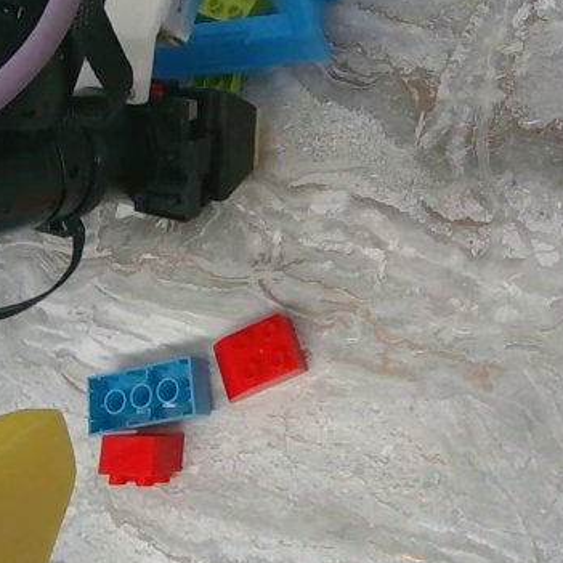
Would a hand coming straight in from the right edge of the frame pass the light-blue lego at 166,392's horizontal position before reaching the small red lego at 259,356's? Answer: no
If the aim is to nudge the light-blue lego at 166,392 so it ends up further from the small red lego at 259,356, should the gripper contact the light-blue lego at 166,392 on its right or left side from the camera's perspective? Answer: right
